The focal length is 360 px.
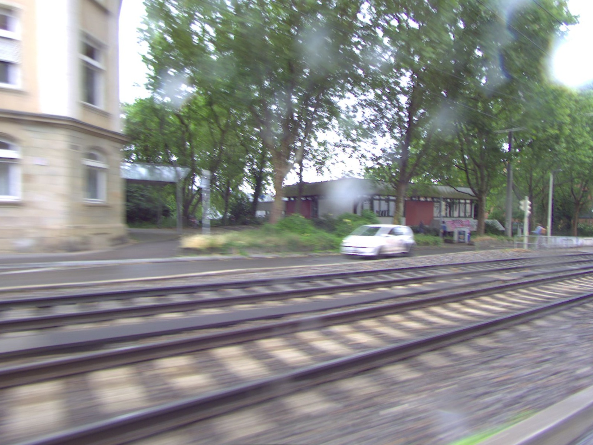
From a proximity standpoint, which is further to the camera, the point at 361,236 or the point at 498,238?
the point at 498,238

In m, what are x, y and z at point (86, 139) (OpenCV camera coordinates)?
(-8.35, -3.15, 14.07)

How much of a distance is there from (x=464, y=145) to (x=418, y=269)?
72.1 feet

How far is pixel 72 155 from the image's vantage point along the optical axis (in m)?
13.4

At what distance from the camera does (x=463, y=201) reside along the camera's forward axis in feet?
148

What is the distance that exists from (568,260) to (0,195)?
23.5 meters

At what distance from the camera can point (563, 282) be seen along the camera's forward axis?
441 inches

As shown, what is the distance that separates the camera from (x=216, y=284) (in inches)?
316

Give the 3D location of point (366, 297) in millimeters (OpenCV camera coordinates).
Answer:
(1450, 1491, 7658)

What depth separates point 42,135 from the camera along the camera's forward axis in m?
12.6

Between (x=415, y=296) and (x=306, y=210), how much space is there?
106ft

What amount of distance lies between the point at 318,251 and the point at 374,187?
63.2 ft

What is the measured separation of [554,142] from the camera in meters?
27.7

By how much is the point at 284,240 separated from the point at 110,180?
811 cm

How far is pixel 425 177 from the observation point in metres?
36.1

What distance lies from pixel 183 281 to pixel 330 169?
3025 cm

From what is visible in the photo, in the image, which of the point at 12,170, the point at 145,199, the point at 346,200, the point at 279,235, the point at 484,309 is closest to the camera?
the point at 484,309

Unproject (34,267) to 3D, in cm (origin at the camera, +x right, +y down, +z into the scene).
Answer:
(-793, 130, 1060)

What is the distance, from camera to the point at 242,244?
1581cm

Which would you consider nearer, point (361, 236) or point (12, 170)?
point (12, 170)

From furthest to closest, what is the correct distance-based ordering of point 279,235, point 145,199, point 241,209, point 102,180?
point 241,209 → point 145,199 → point 279,235 → point 102,180

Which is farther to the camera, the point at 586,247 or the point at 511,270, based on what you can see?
the point at 586,247

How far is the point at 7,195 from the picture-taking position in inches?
499
